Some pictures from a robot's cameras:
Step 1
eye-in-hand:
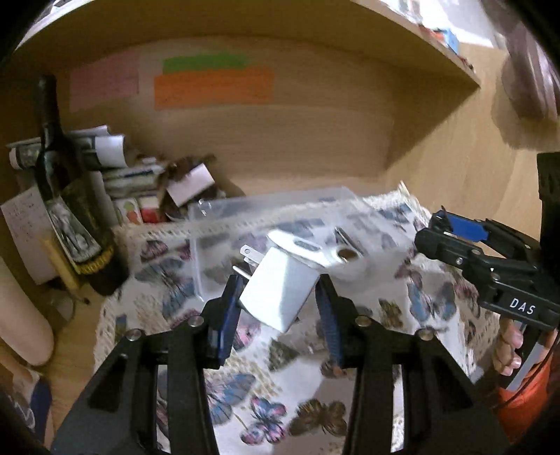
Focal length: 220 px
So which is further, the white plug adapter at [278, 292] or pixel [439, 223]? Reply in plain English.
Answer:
Pixel [439, 223], it's more distant.
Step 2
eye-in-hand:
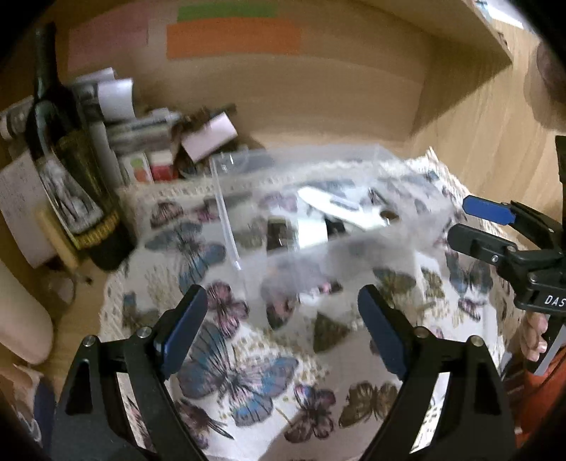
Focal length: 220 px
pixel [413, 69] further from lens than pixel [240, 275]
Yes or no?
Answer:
Yes
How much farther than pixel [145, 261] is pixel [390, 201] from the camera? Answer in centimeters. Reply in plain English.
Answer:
Just about 10.5 cm.
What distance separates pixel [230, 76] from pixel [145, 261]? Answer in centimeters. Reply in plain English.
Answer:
I'd say 28.6 cm.
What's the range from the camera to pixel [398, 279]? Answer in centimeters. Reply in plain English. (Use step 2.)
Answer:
Its depth is about 21.4 cm.
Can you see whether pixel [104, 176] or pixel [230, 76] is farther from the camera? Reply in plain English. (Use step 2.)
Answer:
That would be pixel [230, 76].
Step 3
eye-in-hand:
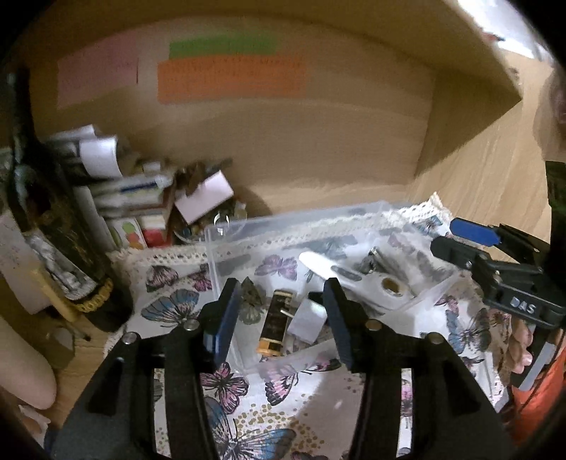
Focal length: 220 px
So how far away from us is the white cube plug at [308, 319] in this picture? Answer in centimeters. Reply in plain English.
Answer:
Approximately 19.0 cm.
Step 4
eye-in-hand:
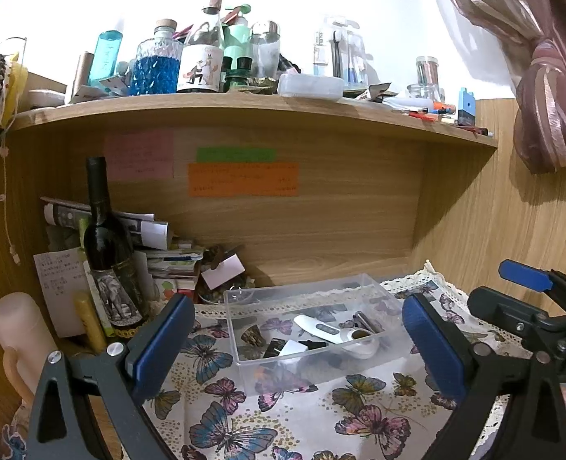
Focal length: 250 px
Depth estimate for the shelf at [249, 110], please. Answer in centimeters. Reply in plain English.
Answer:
That's 24.0 cm.
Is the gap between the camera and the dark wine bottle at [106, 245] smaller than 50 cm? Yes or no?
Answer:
Yes
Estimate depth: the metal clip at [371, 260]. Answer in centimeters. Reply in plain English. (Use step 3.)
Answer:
The metal clip at [371, 260] sits about 29.9 cm away.
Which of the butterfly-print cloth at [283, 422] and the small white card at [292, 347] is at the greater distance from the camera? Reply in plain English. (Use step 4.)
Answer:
That's the small white card.
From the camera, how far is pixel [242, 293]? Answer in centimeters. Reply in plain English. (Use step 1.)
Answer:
10.8 cm.
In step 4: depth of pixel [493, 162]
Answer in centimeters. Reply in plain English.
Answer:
I'd say 33.5 cm.
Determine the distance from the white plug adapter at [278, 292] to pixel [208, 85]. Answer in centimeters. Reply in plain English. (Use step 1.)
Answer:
I get 34.2 cm.
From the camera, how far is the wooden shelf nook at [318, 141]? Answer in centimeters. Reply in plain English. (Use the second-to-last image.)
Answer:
Around 33.8 cm.
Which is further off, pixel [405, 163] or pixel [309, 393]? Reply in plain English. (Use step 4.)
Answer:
My answer is pixel [405, 163].
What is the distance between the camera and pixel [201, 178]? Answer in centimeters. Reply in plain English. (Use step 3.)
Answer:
Approximately 24.6 cm.
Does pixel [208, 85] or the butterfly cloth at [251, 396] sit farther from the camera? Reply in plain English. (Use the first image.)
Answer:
That's pixel [208, 85].
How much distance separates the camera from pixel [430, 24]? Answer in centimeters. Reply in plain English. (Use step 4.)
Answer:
Estimated at 42.5 cm.
